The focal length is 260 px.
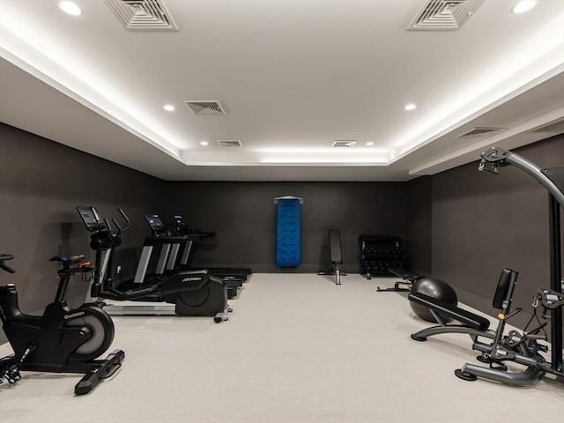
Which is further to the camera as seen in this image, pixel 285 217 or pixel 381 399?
pixel 285 217

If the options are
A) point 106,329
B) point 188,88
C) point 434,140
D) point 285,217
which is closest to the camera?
point 106,329

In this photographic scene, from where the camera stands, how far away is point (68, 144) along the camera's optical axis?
11.8 ft

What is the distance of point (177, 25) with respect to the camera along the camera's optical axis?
1842 millimetres

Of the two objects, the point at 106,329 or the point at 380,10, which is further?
the point at 106,329

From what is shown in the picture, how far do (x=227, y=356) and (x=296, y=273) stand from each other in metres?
4.15

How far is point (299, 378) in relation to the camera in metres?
2.18

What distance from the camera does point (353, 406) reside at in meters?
1.86

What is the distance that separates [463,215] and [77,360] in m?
5.47

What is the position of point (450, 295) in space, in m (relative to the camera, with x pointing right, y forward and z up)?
(2.30, 3.49, -1.15)

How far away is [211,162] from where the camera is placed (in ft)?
16.7

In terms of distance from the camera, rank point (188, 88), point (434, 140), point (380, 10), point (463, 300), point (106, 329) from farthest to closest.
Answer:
point (463, 300) → point (434, 140) → point (188, 88) → point (106, 329) → point (380, 10)

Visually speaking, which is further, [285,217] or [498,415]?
[285,217]

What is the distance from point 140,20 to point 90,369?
276 cm

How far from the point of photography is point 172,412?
179 cm

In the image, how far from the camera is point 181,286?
134 inches

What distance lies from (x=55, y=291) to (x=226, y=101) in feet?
11.1

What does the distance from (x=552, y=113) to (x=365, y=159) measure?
2.84m

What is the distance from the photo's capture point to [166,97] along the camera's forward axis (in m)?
2.94

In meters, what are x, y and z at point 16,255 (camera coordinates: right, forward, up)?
(-2.99, 2.88, -0.49)

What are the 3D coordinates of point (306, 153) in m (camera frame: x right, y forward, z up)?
(0.49, 5.17, 1.17)

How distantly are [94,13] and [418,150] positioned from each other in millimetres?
4017

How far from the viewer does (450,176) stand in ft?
15.6
